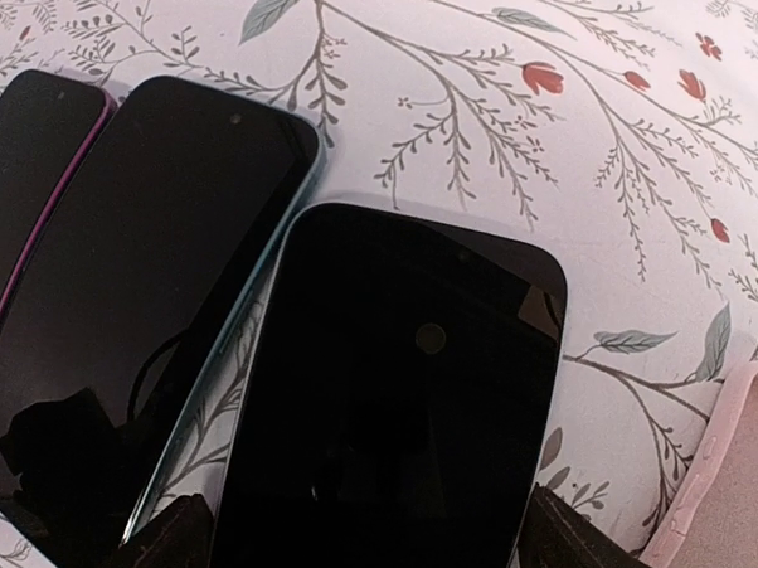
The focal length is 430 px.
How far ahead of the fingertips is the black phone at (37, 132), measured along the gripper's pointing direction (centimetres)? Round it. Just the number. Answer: 7
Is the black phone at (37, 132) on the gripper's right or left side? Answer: left
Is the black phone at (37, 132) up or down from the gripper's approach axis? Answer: up
